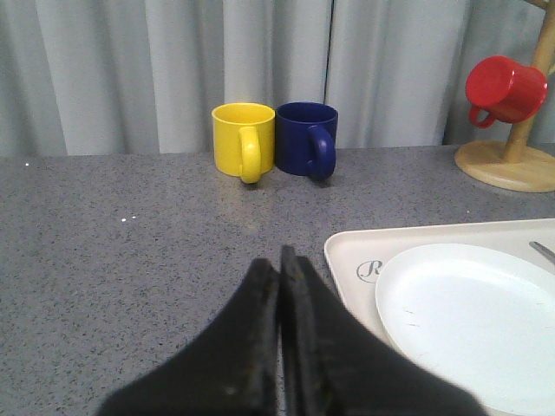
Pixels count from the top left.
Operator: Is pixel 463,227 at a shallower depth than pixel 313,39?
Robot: Yep.
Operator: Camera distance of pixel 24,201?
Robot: I'd estimate 20.9 inches.
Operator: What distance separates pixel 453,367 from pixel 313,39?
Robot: roughly 17.6 inches
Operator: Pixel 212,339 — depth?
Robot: About 3.0 inches.
